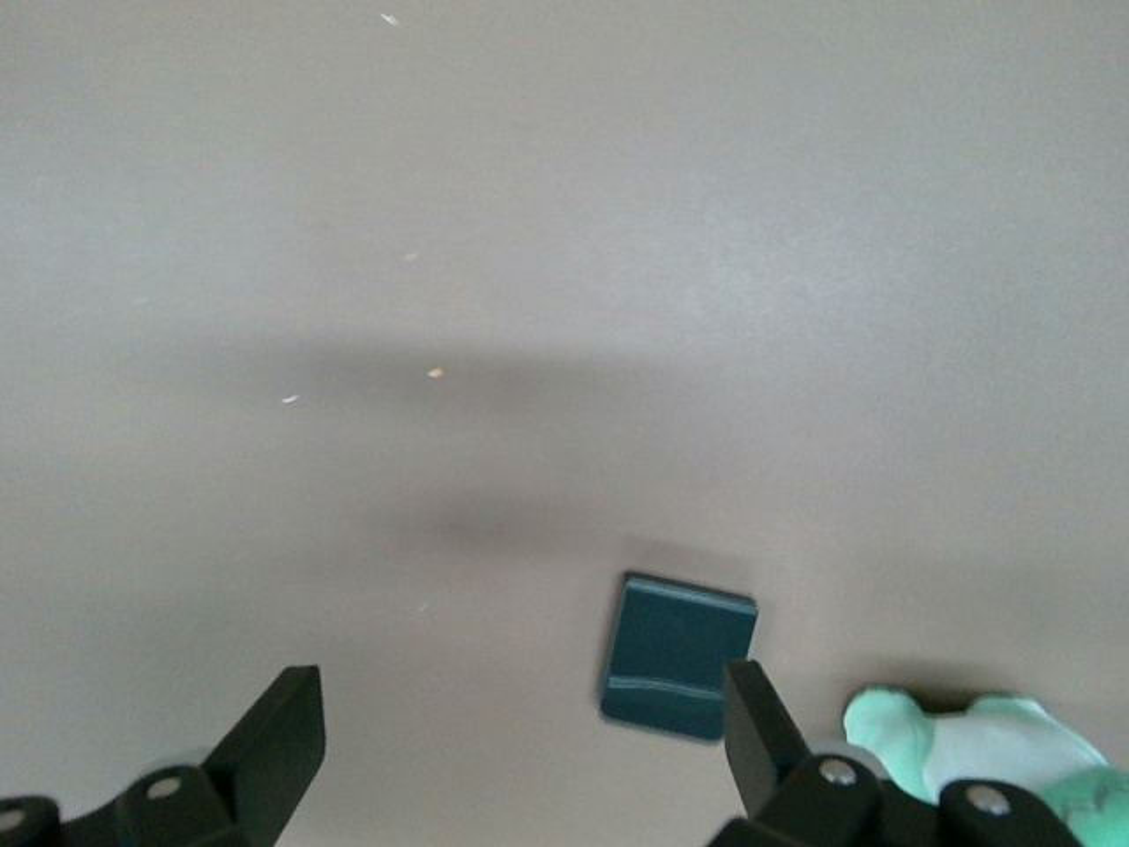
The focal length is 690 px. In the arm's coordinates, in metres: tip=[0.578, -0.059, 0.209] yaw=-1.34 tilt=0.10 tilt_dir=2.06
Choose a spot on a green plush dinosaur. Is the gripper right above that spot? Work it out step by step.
Green plush dinosaur: pixel (1006, 740)
Where the gripper would land: (583, 483)
Gap right in the image ~ 0.193 m
Gap up in the image ~ -0.101 m
Image right, in the arm's axes = (cos(yaw), sin(yaw)) = (cos(-1.34), sin(-1.34)) = (0.229, -0.973)
Image up, in the arm's axes = (-sin(yaw), cos(yaw)) = (0.973, 0.229)
Move = gap right * image right + gap up * image up = 0.193 * (0.229, -0.973) + (-0.101) * (0.973, 0.229) = (-0.054, -0.211) m
Goal = tip + move = (0.578, -0.059) + (-0.054, -0.211) = (0.524, -0.270) m
Length of the move = sqrt((-0.054)**2 + (-0.211)**2) = 0.218 m
Lined up (within 0.02 m)? 0.218 >= 0.02, so no
